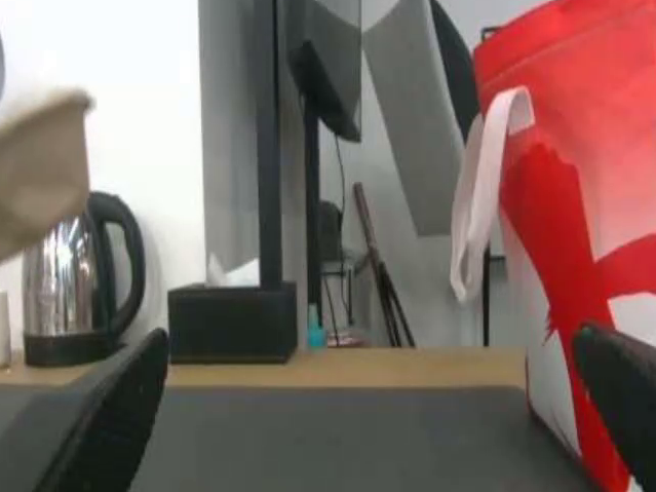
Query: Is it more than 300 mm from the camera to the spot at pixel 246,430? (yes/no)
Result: yes
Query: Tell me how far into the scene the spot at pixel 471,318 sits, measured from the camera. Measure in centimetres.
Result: approximately 329.5 cm
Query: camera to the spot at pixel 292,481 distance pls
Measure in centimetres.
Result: approximately 42.5 cm
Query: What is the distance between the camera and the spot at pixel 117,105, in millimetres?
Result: approximately 971 mm
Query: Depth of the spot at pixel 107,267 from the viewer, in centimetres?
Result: approximately 90.2 cm
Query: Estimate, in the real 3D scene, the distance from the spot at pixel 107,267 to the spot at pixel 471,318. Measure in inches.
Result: approximately 109.0 in
